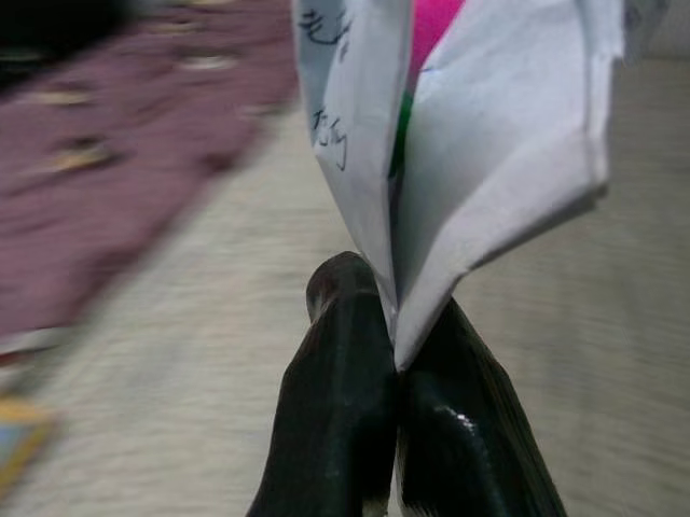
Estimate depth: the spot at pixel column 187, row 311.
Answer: About 47.8 centimeters.
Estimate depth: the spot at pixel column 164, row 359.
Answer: About 43.3 centimeters.
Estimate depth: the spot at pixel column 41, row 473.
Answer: About 35.6 centimeters.
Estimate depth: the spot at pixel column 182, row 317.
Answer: About 47.1 centimeters.
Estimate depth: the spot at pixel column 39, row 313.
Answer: About 44.1 centimeters.
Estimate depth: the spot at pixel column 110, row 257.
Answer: About 50.3 centimeters.
